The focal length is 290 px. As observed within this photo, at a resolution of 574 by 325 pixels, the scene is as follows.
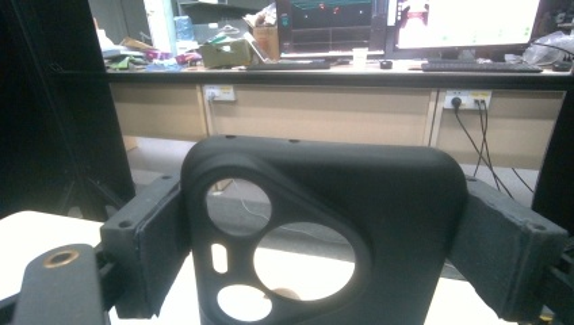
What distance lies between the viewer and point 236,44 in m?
1.612

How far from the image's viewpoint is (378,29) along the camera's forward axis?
1.577m

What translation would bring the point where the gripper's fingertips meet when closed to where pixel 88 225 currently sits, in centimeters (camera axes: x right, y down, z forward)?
(-34.9, 9.7, 38.9)

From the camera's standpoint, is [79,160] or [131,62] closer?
[79,160]

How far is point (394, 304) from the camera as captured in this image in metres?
0.088

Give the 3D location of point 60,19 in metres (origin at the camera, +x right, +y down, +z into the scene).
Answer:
(-0.881, -0.563, 1.136)

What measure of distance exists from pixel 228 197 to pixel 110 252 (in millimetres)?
1784

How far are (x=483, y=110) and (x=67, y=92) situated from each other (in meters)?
1.781

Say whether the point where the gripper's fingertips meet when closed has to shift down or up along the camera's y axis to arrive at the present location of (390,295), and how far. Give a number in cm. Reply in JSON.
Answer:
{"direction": "down", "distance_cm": 3.1}

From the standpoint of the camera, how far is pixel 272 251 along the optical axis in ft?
1.372

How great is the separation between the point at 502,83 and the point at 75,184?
1.750 metres

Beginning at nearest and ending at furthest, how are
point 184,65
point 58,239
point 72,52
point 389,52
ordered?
point 58,239 → point 72,52 → point 389,52 → point 184,65

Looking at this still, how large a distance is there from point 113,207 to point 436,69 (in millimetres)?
1658

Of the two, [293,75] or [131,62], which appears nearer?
[293,75]

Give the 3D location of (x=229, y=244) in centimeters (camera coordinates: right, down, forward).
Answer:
(-1.7, 2.4, 8.7)

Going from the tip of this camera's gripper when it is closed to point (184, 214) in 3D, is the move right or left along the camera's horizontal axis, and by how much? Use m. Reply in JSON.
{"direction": "left", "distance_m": 0.040}

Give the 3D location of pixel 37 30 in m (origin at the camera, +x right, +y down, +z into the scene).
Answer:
(-0.977, -0.524, 1.145)

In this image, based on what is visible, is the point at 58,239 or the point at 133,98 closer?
the point at 58,239

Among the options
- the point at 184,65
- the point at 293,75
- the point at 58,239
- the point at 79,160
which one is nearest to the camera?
the point at 58,239

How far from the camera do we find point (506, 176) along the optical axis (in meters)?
1.355

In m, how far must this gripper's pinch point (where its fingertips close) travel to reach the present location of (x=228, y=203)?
1.679

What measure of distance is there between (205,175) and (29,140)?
1.608m

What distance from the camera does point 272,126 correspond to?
1603mm

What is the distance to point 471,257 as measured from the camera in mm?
80

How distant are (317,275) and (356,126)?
1211 mm

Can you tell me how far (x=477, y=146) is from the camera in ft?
4.261

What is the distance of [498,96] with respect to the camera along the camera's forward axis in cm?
121.6
